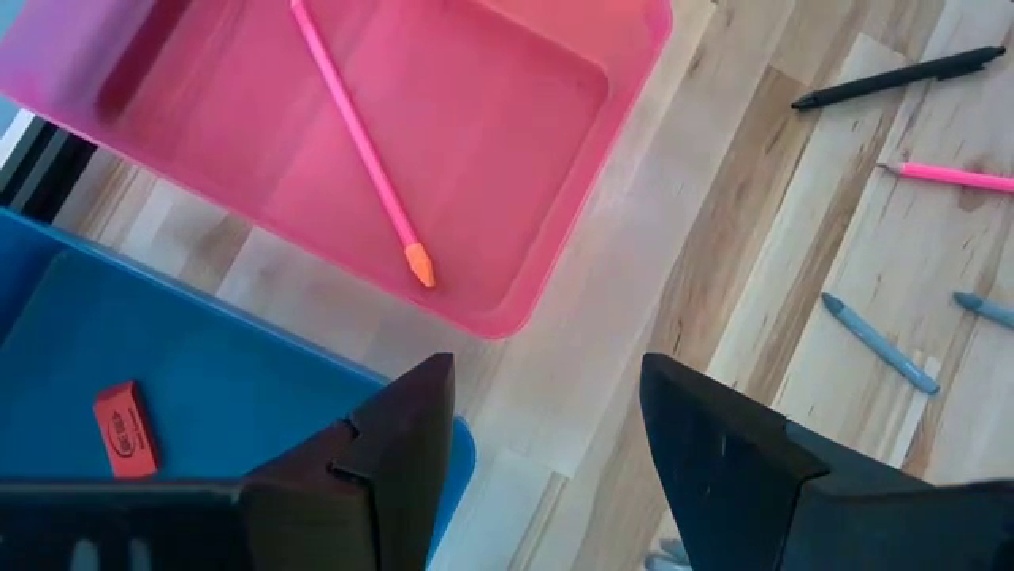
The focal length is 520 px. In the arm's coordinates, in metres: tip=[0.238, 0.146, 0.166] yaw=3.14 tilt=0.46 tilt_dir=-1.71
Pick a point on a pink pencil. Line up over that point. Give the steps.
Pink pencil: at (363, 146)
Where the gripper would land: (509, 357)
Error right in the picture ≈ -0.082 m
Error up in the picture ≈ 0.118 m
Picture right, in the arm's axes = (cos(yaw), sin(yaw)) = (cos(3.14), sin(3.14)) = (-1.000, 0.002)
Picture up, in the arm's axes = (-sin(yaw), cos(yaw)) = (-0.002, -1.000)
Move = error right · picture right + error up · picture up = -0.082 · (-1.000, 0.002) + 0.118 · (-0.002, -1.000) = (0.082, -0.118) m
New position = tip + move = (0.238, 0.146) + (0.082, -0.118) = (0.320, 0.028) m
Distance to move = √(0.082² + (-0.118)²) = 0.144 m
Lined up before moving (within 0.02 m)? 0.144 ≥ 0.02, so no
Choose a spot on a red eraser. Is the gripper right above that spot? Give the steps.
Red eraser: at (122, 429)
Where the gripper would land: (509, 357)
Error right in the picture ≈ -0.202 m
Error up in the picture ≈ -0.036 m
Picture right, in the arm's axes = (cos(yaw), sin(yaw)) = (cos(3.14), sin(3.14)) = (-1.000, 0.002)
Picture up, in the arm's axes = (-sin(yaw), cos(yaw)) = (-0.002, -1.000)
Move = error right · picture right + error up · picture up = -0.202 · (-1.000, 0.002) + (-0.036) · (-0.002, -1.000) = (0.202, 0.036) m
New position = tip + move = (0.238, 0.146) + (0.202, 0.036) = (0.440, 0.182) m
Distance to move = √(0.202² + 0.036²) = 0.205 m
Lined up (within 0.02 m)? 0.205 ≥ 0.02, so no
